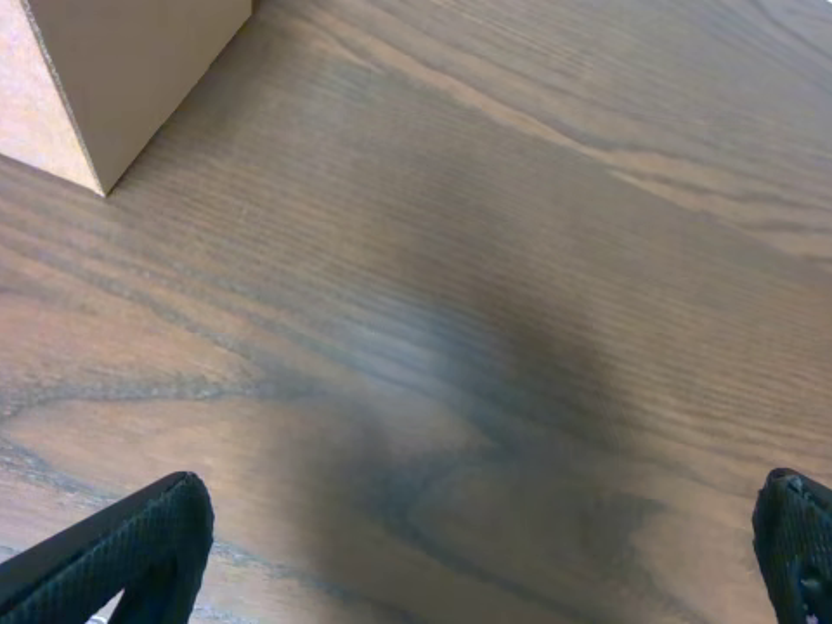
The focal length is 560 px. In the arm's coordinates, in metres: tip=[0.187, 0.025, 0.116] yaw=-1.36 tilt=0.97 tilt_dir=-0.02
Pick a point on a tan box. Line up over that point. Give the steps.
Tan box: at (63, 75)
Where the gripper would land: (363, 569)
Gap right in the picture ≈ -0.120 m
Gap up in the picture ≈ 0.136 m
Picture right, in the arm's axes = (cos(yaw), sin(yaw)) = (cos(-1.36), sin(-1.36)) = (0.209, -0.978)
Picture up, in the arm's axes = (-sin(yaw), cos(yaw)) = (0.978, 0.209)
Move = gap right * picture right + gap up * picture up = -0.120 * (0.209, -0.978) + 0.136 * (0.978, 0.209) = (0.108, 0.146) m
New position = tip + move = (0.187, 0.025) + (0.108, 0.146) = (0.295, 0.171) m
Length of the move = sqrt(0.108^2 + 0.146^2) = 0.182 m
Already lined up (within 0.02 m)? 0.182 >= 0.02, so no
